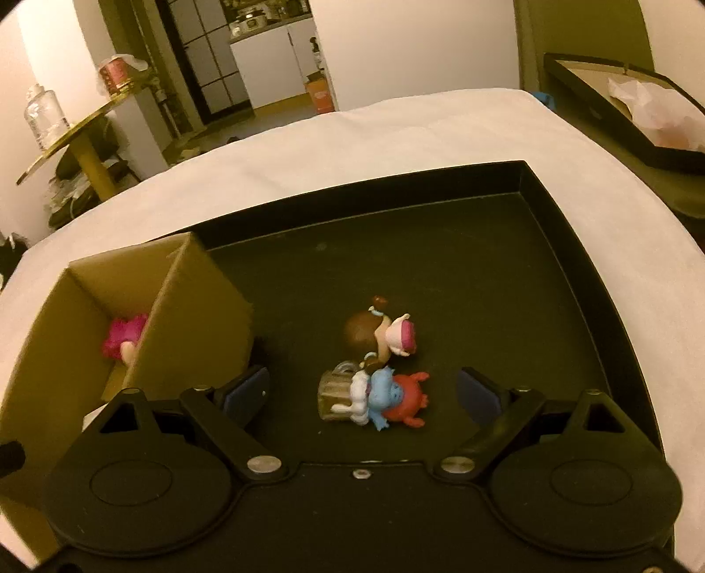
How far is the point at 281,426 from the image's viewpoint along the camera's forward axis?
0.178 meters

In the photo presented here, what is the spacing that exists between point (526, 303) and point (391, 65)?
1.398 meters

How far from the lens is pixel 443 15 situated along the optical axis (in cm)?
99.2

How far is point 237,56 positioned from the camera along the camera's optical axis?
1.901 m

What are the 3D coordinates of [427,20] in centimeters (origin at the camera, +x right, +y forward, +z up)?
(27.3, 101.6, 113.4)

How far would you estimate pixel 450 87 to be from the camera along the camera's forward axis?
1259mm

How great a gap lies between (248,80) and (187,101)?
0.846 m

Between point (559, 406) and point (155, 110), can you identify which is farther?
point (155, 110)

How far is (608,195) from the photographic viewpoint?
24.7 cm

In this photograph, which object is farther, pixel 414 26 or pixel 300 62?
pixel 300 62

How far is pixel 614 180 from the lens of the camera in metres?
0.260

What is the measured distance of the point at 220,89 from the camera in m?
2.463

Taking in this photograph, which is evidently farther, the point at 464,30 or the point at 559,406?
the point at 464,30

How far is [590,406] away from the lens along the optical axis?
69 mm

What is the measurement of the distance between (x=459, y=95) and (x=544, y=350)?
50.1 cm

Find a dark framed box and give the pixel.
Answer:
(617,102)

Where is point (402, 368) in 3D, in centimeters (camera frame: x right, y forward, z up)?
(2.3, 18.7, -4.5)

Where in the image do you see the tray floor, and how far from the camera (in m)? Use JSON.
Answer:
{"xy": [485, 287], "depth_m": 0.210}

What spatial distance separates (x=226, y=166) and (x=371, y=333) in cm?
45.6

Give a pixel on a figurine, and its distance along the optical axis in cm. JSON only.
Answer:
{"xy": [375, 366], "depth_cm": 17.3}
